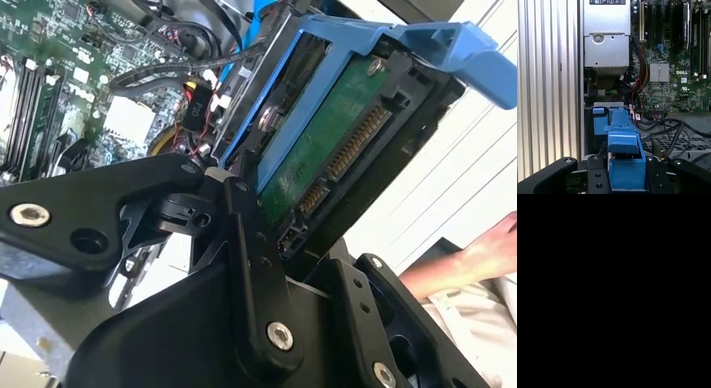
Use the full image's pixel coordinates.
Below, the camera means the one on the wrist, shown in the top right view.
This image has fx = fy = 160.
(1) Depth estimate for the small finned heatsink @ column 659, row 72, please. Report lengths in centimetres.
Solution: Its depth is about 36.7 cm.
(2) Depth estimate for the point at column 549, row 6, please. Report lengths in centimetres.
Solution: Its depth is about 38.3 cm.
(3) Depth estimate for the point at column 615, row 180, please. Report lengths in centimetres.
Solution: Its depth is about 9.7 cm.
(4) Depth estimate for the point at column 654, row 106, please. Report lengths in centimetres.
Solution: Its depth is about 37.0 cm.
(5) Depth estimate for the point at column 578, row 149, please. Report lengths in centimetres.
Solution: Its depth is about 39.3 cm.
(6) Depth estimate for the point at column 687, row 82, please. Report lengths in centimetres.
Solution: Its depth is about 37.7 cm.
